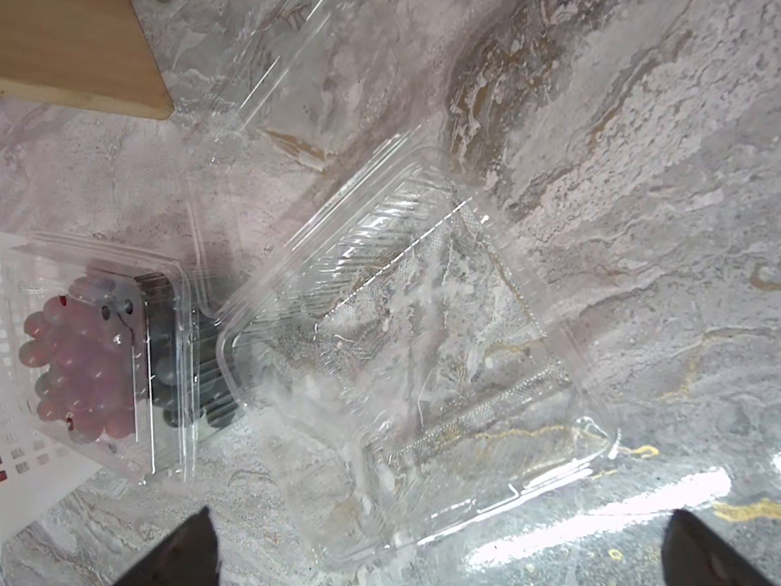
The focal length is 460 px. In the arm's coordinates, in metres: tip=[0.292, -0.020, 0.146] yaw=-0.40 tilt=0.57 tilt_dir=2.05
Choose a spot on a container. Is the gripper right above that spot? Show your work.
Container: at (402, 372)
Where the gripper would land: (562, 363)
Error right in the picture ≈ -0.089 m
Error up in the picture ≈ -0.017 m
Picture right, in the arm's axes = (cos(yaw), sin(yaw)) = (cos(-0.40), sin(-0.40)) = (0.921, -0.389)
Picture up, in the arm's axes = (-sin(yaw), cos(yaw)) = (0.389, 0.921)
Move = error right · picture right + error up · picture up = -0.089 · (0.921, -0.389) + (-0.017) · (0.389, 0.921) = (-0.089, 0.019) m
Target = tip + move = (0.292, -0.020) + (-0.089, 0.019) = (0.203, -0.001) m
Distance to move = √((-0.089)² + 0.019²) = 0.091 m
Lined up (within 0.02 m)? 0.091 ≥ 0.02, so no
